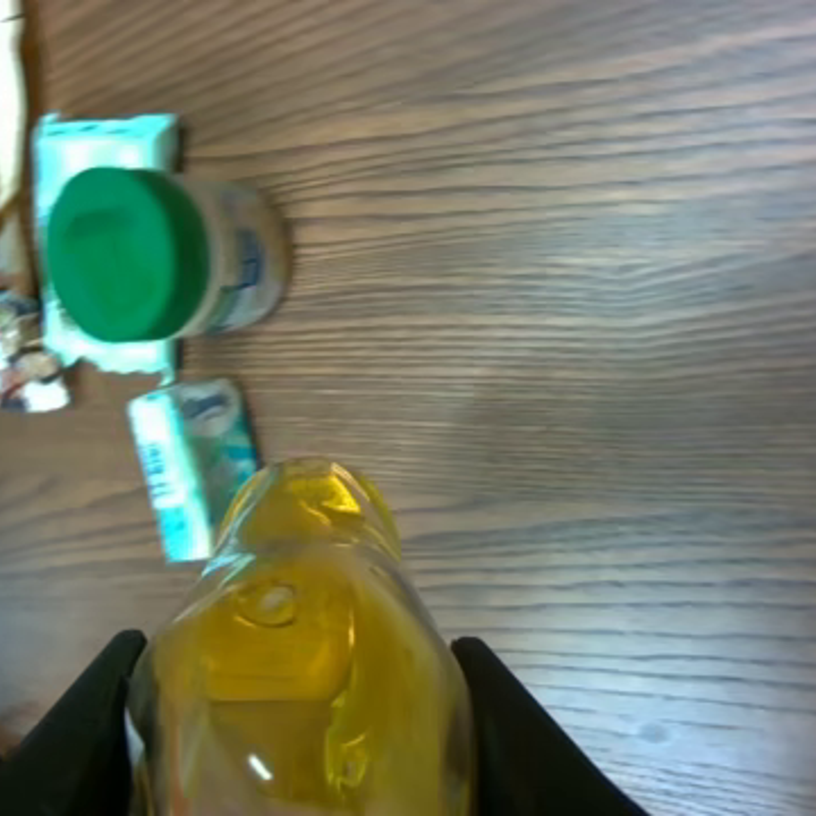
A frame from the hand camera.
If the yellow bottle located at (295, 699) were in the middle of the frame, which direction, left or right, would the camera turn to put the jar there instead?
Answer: Left
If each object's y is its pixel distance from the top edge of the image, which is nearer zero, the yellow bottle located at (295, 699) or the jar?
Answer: The jar
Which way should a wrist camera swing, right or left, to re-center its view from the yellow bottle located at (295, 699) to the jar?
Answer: Left
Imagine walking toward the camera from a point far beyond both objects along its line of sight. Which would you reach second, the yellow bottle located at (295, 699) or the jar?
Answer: The yellow bottle
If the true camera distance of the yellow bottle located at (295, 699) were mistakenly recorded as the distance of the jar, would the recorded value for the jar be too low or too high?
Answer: Too low
